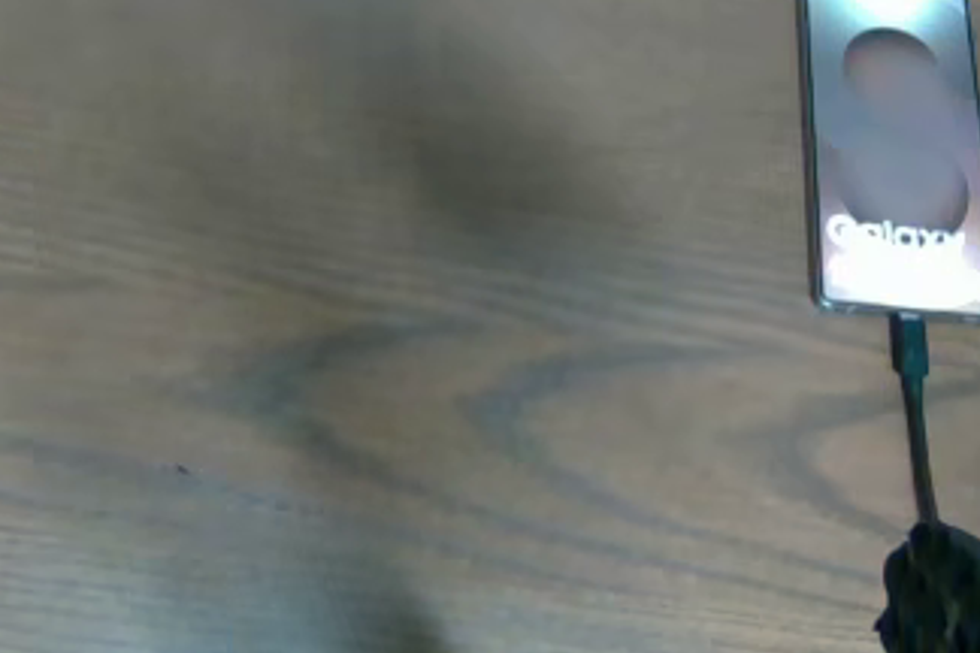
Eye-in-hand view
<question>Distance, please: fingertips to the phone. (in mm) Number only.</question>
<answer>403</answer>
